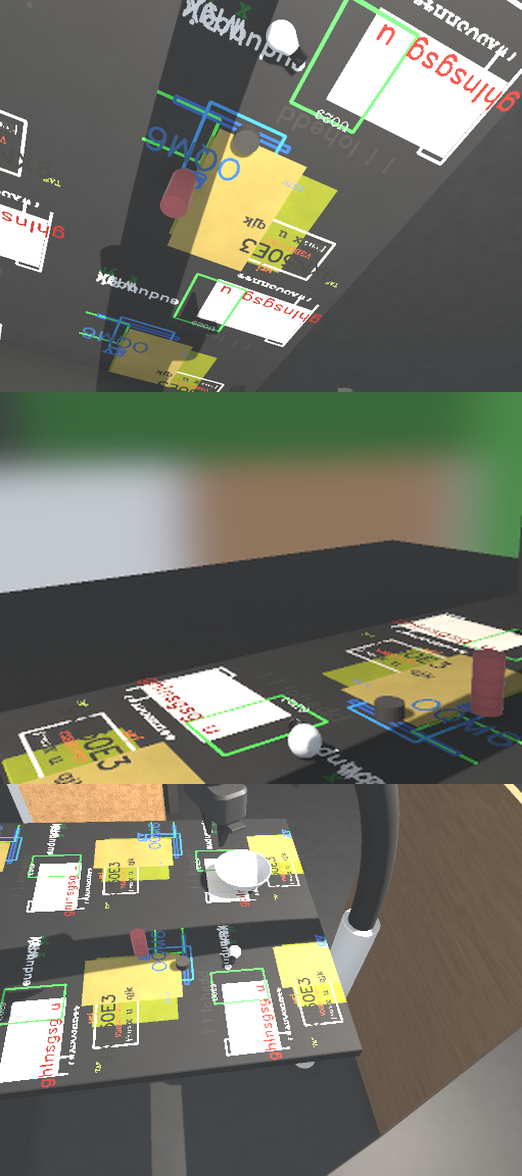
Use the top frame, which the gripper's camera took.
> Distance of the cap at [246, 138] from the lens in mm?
Its depth is about 393 mm.
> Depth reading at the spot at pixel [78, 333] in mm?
Close to 618 mm.
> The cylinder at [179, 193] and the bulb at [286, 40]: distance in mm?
Looks like 185 mm.
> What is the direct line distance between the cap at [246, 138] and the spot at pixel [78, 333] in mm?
~466 mm
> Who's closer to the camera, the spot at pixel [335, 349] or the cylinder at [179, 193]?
The cylinder at [179, 193] is the nearer one.
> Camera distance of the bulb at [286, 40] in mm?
I'd say 325 mm.
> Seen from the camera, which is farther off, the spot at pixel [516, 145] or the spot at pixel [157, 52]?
The spot at pixel [516, 145] is the more distant one.
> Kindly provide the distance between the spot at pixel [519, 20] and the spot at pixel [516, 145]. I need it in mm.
Somewhere around 1062 mm.
